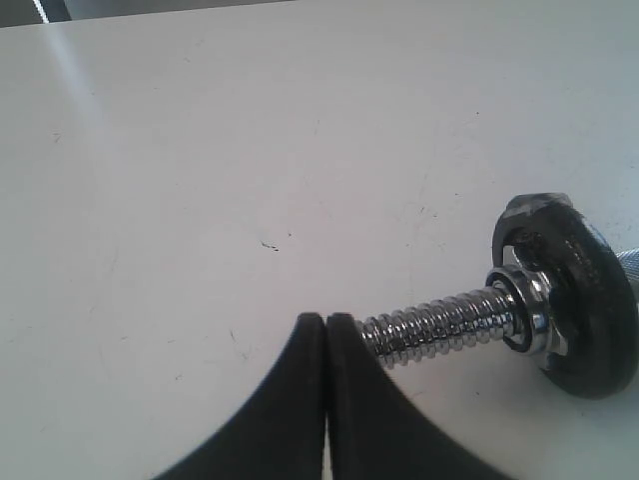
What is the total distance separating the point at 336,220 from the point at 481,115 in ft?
0.577

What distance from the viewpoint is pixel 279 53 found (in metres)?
0.545

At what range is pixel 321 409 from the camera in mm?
86

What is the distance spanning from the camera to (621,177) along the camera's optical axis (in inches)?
13.50

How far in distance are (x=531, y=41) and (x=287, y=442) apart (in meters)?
0.551

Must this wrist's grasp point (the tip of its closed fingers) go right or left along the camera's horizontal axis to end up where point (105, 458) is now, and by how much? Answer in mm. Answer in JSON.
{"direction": "left", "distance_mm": 98}

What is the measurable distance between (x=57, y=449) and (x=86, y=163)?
24.0 cm

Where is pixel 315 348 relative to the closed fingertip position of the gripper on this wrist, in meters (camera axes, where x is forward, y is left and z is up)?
(-0.023, 0.002, 0.006)

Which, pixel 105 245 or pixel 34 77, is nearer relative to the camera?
pixel 105 245

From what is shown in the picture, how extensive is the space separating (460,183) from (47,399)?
282 mm

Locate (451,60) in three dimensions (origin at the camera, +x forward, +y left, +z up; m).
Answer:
(0.500, -0.136, 0.159)

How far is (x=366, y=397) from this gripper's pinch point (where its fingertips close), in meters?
0.040

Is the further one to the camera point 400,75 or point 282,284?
point 400,75

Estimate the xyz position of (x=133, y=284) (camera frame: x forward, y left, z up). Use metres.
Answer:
(0.302, 0.113, -0.041)

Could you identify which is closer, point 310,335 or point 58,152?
point 310,335

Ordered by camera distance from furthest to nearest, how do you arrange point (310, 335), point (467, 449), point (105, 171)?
point (105, 171) > point (467, 449) > point (310, 335)

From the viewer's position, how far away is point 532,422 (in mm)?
226

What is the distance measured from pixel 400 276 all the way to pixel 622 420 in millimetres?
124

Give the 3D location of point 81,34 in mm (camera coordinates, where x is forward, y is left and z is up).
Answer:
(633, 301, 233)

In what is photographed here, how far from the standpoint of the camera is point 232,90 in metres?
0.484

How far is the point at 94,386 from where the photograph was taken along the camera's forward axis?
0.831 feet

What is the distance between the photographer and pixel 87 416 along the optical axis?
0.242 meters

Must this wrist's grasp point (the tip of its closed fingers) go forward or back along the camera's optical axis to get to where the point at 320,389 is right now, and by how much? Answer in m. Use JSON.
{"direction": "back", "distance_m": 0.033}

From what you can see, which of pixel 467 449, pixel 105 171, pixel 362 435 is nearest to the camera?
pixel 362 435

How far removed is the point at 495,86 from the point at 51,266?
390mm

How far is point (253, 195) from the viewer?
0.357m

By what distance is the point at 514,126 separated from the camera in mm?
400
